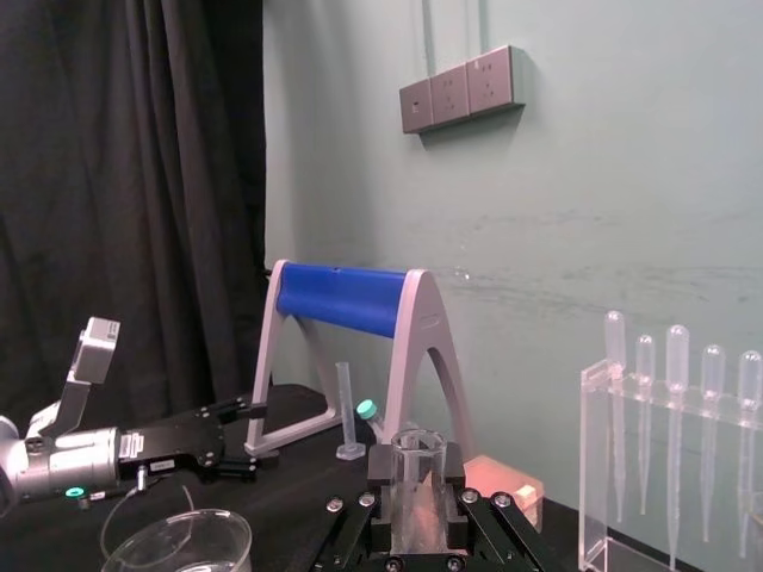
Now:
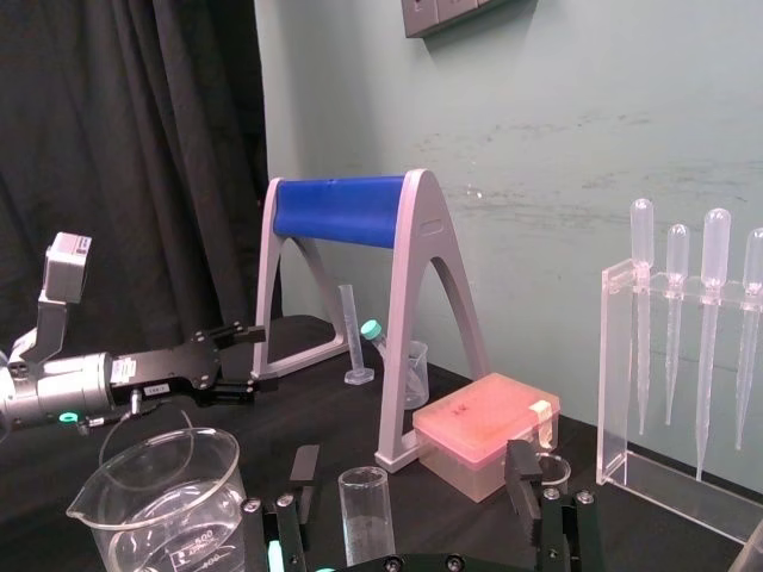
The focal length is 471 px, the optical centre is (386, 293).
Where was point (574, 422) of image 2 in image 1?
[557, 506]
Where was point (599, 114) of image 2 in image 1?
[576, 215]
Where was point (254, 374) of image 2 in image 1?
[248, 447]
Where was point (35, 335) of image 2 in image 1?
[56, 412]
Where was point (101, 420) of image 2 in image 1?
[103, 493]
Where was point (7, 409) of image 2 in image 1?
[18, 483]
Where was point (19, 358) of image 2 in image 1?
[37, 433]
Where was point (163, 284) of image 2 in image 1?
[155, 345]
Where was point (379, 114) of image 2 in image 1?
[375, 196]
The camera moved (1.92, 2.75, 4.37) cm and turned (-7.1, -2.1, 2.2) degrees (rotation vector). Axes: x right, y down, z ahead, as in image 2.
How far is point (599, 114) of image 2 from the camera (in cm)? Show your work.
Same point in image 1: (576, 215)
Lens distortion: small
Corrected for the turn = (576, 215) rotated by (7.1, 2.1, -2.2) degrees = (598, 144)
Parallax in y = 144 - 114 = 30 px
Pixels from centre = 144 - 293 = -149 px
Depth = (focal length * move down - pixels from centre * move ahead) / parallax = (471 * 2.75 - (-149) * 4.37) / 30 = (1295.25 - (-651.13)) / 30 = 1946.38 / 30 = 64.9 cm
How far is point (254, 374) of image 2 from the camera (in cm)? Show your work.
Same point in image 1: (248, 447)
Lens distortion: small
Corrected for the turn = (248, 447) rotated by (7.1, 2.1, -2.2) degrees = (275, 388)
Parallax in x = 275 - 254 = 21 px
Pixels from centre = 275 - 386 = -111 px
Depth = (focal length * move right - pixels from centre * move ahead) / parallax = (471 * 1.92 - (-111) * 4.37) / 21 = (904.32 - (-485.07)) / 21 = 1389.39 / 21 = 66.2 cm
